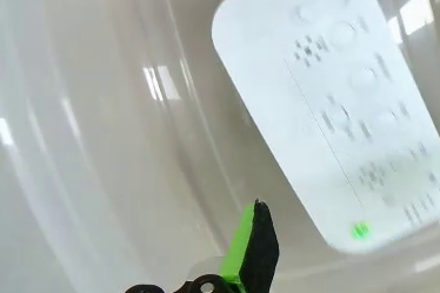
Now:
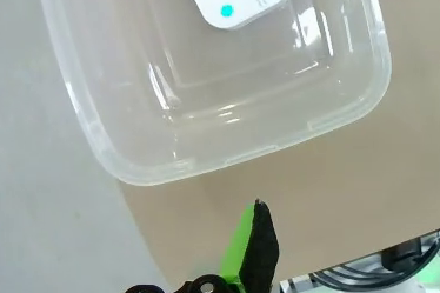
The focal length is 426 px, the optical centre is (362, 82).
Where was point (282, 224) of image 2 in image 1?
out of view
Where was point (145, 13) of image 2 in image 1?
[215, 181]
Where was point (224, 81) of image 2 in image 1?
[332, 266]
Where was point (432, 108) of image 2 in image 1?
out of view
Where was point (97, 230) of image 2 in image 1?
out of view
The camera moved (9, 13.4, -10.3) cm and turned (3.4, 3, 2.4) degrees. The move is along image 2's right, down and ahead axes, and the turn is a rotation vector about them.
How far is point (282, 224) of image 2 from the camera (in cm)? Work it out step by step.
In image 1: out of view, so can't triangulate
Depth ≈ 37.6 cm
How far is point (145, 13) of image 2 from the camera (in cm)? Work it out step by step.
In image 1: (215, 181)
Lens distortion: too large to triangulate
Depth ≈ 32.9 cm
